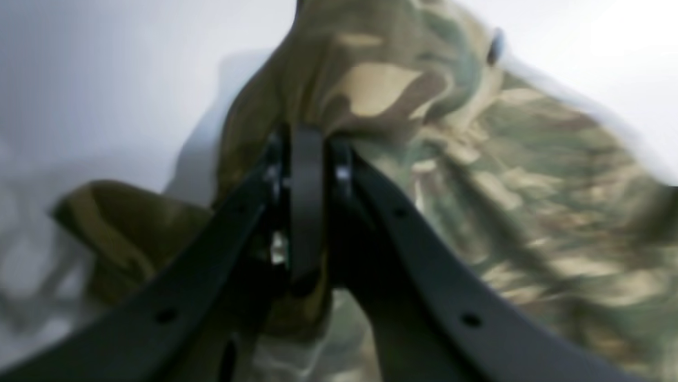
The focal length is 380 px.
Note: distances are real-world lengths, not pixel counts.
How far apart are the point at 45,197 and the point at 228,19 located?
0.18 metres

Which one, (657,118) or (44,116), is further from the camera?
(657,118)

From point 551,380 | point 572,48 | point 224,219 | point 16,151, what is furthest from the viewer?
point 572,48

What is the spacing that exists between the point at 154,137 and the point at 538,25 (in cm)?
33.2

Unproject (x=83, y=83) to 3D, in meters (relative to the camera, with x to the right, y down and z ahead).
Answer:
(-0.177, -0.074, 0.249)

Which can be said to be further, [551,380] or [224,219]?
[224,219]

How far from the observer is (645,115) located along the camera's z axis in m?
0.36

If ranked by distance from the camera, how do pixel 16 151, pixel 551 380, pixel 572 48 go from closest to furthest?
pixel 551 380 → pixel 16 151 → pixel 572 48

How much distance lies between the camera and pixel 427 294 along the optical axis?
2.46 inches

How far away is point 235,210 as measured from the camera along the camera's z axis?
0.08 meters

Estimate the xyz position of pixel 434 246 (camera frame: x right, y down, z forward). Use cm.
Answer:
(1.8, 1.1, 7.4)

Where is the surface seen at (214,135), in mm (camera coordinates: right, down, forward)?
(-90, -40, 267)

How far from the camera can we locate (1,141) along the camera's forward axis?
0.773ft

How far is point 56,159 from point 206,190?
0.10 metres

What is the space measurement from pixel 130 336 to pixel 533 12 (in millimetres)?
392

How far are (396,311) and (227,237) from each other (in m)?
0.04

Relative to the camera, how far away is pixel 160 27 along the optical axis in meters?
0.26

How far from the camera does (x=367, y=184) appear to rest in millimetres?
93

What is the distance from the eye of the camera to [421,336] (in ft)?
0.21

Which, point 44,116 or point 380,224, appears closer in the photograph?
point 380,224

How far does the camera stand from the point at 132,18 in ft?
0.85

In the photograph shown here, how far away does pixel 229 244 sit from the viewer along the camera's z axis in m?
0.07

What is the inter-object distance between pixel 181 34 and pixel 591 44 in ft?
1.16
